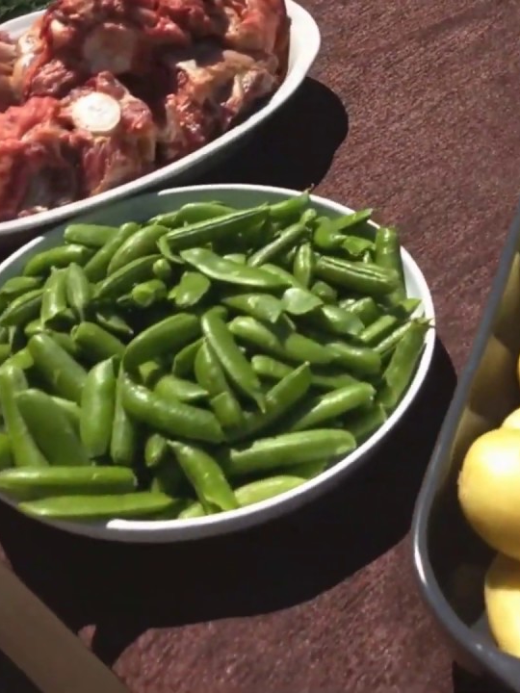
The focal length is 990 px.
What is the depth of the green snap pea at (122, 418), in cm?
76.1
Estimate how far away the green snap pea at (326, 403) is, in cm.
78.4
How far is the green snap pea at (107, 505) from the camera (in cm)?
73.0
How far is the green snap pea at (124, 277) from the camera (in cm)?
87.5
